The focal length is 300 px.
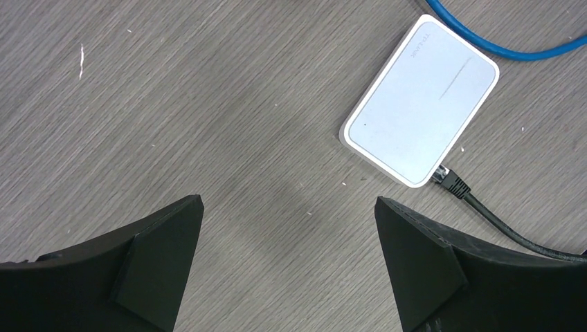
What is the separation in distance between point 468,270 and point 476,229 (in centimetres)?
19.1

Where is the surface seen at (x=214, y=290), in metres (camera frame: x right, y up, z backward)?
(-0.061, -0.095, -0.229)

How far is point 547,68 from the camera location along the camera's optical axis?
0.743 ft

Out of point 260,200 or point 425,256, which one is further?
point 260,200

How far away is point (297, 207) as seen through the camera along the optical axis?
0.228 meters

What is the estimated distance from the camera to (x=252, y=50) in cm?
22.1

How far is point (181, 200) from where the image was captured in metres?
0.135

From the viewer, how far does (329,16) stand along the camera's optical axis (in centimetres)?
22.1

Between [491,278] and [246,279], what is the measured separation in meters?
0.194

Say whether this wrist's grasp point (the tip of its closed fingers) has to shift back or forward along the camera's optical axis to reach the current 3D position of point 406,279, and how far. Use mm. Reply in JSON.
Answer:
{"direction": "back", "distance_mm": 39}

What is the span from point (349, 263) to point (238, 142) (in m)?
0.126

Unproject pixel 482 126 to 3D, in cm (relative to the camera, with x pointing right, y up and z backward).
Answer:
(14.5, 3.1, -22.8)

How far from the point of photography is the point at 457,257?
0.077m

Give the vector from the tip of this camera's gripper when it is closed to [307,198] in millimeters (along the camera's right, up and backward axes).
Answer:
(14, -6, -78)

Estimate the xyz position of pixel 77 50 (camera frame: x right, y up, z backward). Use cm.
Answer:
(-15.9, 8.6, -21.8)

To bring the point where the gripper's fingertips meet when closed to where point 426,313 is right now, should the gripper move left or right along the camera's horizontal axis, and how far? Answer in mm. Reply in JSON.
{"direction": "right", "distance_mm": 45}

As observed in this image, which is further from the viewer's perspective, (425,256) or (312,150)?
(312,150)

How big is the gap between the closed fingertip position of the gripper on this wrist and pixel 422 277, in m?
0.072

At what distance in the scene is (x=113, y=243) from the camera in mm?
86

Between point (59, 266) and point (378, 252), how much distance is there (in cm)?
20.9

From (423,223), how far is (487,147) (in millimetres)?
165

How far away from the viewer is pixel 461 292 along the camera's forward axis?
74 mm

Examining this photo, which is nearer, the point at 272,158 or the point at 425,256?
the point at 425,256

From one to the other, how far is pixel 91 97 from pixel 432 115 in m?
0.246

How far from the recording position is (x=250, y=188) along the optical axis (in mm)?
226
